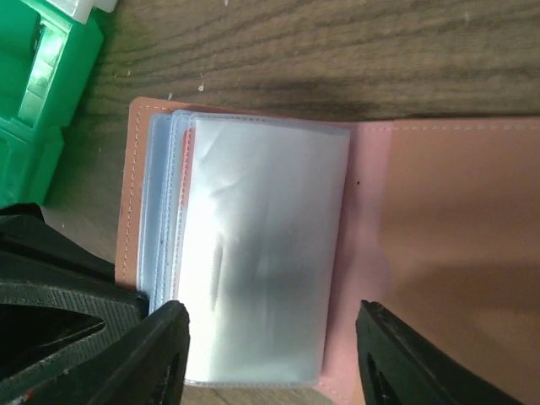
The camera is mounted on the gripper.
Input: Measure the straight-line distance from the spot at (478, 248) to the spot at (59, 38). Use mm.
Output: 307
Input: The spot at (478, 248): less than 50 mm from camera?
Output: no
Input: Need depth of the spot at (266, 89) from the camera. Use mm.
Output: 157
